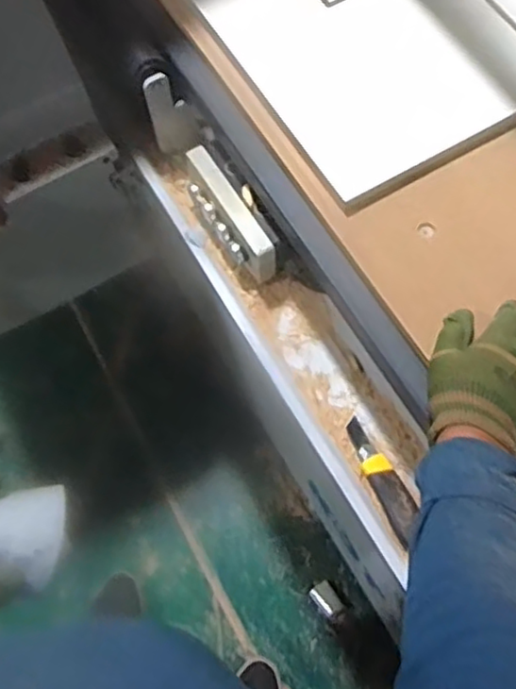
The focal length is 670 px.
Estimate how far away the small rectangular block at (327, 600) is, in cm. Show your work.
Edge pixels: (315, 583), (337, 617)
Actual size ≈ 8.3 cm
Size in the image = √((337 − 315)² + (617 − 583)²) = 40 px
Depth = focal length × actual size / size in the image = 670 × 8.3 / 40 = 139.0 cm
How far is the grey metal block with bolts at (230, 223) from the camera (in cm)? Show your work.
Edge pixels: (185, 154), (274, 276)
Actual size ≈ 18.3 cm
Size in the image = √((274 − 185)² + (276 − 154)²) = 151 px
Depth = focal length × actual size / size in the image = 670 × 18.3 / 151 = 81.2 cm
